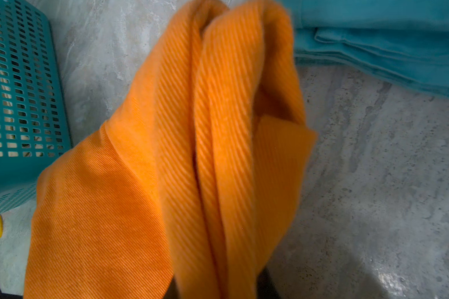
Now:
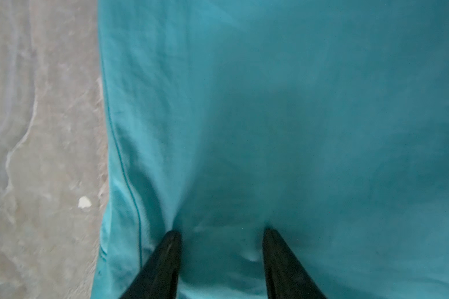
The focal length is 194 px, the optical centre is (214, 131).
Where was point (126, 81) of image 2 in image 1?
out of view
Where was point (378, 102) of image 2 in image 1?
out of view
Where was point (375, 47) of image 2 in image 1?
out of view
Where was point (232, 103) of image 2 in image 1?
out of view
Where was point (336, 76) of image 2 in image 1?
out of view
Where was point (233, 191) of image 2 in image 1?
out of view
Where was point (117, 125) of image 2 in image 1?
out of view
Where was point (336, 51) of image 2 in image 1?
out of view
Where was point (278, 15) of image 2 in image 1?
out of view
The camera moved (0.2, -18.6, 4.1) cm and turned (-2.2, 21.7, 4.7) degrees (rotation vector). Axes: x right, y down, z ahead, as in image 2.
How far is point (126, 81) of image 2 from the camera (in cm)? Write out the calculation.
Match in image 1: out of view, so can't triangulate
Estimated depth ≈ 9.4 cm
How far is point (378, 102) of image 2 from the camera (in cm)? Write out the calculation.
Match in image 1: out of view, so can't triangulate
Estimated depth ≈ 8.7 cm
